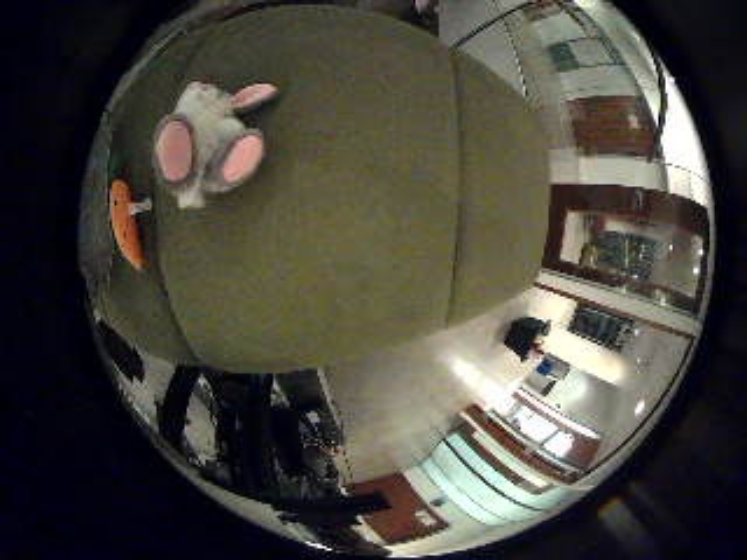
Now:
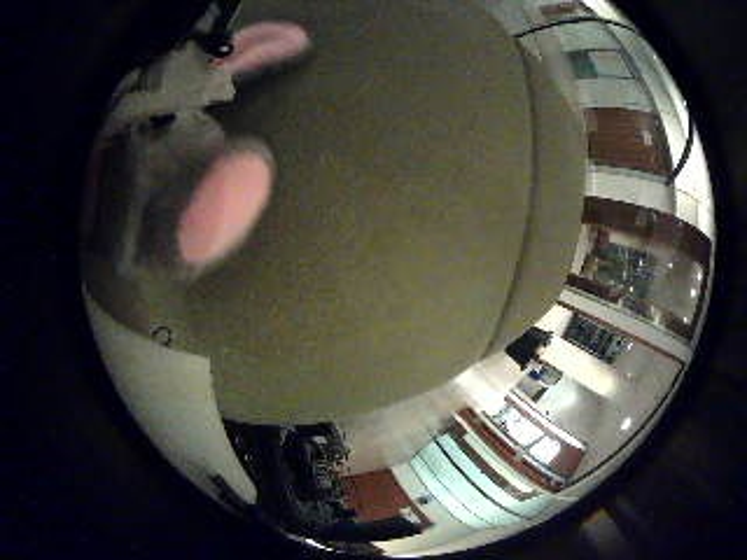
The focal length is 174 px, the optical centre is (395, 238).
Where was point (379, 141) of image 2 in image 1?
[325, 150]
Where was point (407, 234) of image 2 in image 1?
[345, 200]
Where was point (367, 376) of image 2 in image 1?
[331, 309]
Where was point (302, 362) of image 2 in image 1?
[284, 288]
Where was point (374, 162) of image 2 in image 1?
[323, 161]
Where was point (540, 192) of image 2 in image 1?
[472, 171]
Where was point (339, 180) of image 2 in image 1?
[305, 172]
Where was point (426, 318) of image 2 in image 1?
[369, 261]
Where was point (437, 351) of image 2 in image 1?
[388, 296]
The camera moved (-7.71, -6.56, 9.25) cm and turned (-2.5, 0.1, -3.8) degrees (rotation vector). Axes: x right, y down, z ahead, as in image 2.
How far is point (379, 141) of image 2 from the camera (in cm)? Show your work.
Same point in image 1: (325, 150)
Lens distortion: too large to triangulate
Depth ≈ 11.7 cm
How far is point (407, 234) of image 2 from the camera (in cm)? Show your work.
Same point in image 1: (345, 200)
Lens distortion: small
Corrected for the turn = (345, 200) rotated by (2.5, -0.1, 3.8) degrees = (347, 189)
Shift in x = 347 − 407 = -60 px
Pixels from centre = 347 − 395 = -48 px
Depth = (focal length × move right − pixels from centre × move ahead) ÷ shift = (174 × (-7.71) − (-48) × 9.25) ÷ (-60) = (-1341.54 − (-444)) ÷ (-60) = -897.54 ÷ (-60) = 15.0 cm
